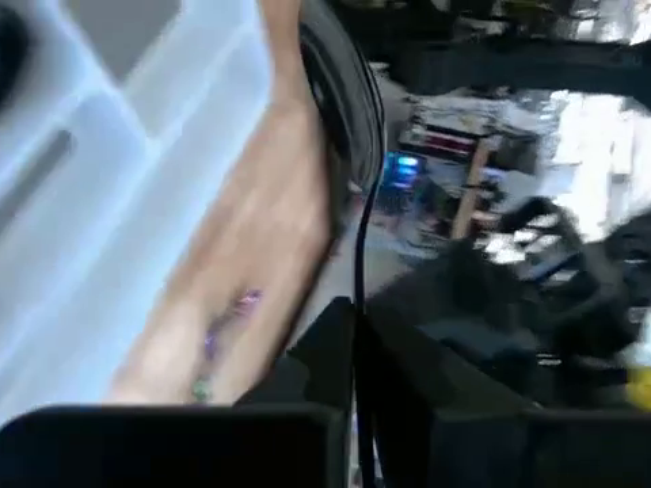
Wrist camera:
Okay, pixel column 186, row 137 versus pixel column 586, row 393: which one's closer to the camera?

Pixel column 586, row 393.

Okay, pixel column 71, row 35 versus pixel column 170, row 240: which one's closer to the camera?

Pixel column 71, row 35.

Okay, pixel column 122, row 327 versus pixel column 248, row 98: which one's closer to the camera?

Pixel column 122, row 327.

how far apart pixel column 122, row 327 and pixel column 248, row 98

Approx. 19 centimetres.

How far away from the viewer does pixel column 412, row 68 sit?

Approx. 47 centimetres.

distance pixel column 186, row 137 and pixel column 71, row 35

Approx. 14 centimetres.

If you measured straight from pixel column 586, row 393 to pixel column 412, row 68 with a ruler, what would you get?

Approx. 35 centimetres.

